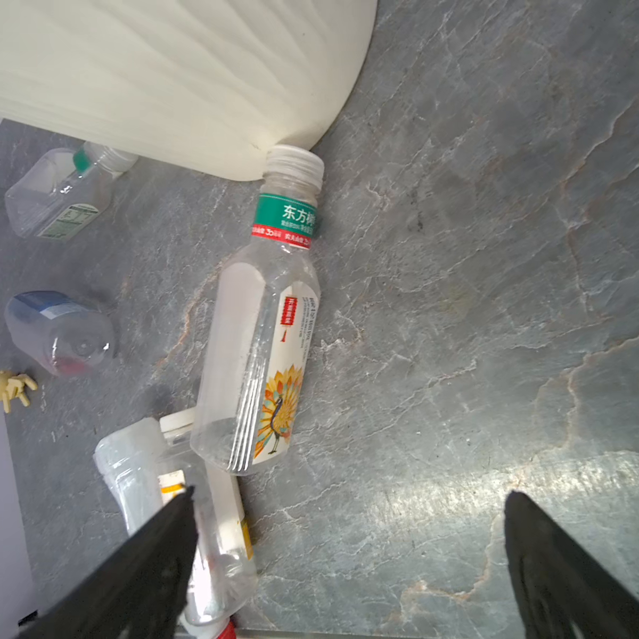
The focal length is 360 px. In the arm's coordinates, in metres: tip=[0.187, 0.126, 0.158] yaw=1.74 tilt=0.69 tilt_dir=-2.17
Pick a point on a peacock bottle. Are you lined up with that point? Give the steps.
Peacock bottle: pixel (259, 354)
Where the gripper would land, going straight down: (468, 392)
Gap right in the picture ≈ -0.119 m
Gap up in the picture ≈ 0.021 m
Picture right, in the arm's axes = (cos(yaw), sin(yaw)) = (cos(1.74), sin(1.74)) = (-0.168, 0.986)
Picture up, in the arm's axes = (-sin(yaw), cos(yaw)) = (-0.986, -0.168)
Move = gap right × picture right + gap up × picture up = -0.119 × (-0.168, 0.986) + 0.021 × (-0.986, -0.168) = (-0.001, -0.121) m
Target = tip + move = (0.187, 0.126) + (-0.001, -0.121) = (0.186, 0.005) m
Length of the move = √((-0.001)² + (-0.121)²) = 0.121 m
Lined up (within 0.02 m)? 0.121 ≥ 0.02, so no
